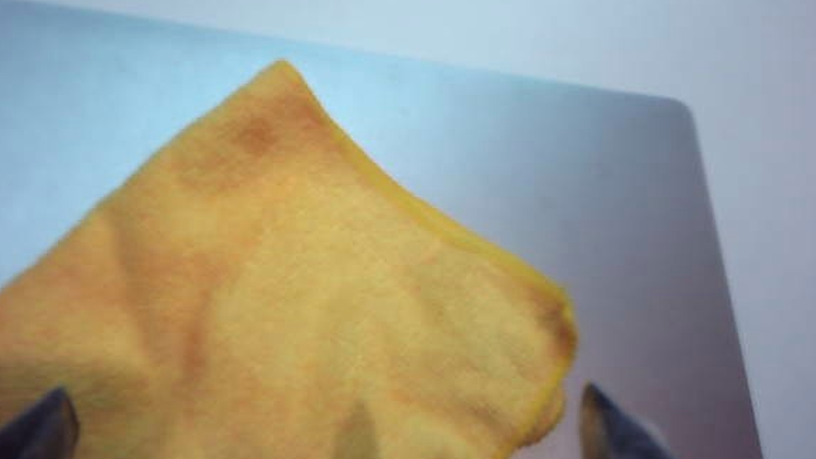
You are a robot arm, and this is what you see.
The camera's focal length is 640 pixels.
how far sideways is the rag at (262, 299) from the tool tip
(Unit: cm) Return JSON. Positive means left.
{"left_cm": 3.0}

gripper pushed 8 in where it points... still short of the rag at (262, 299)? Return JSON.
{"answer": false}

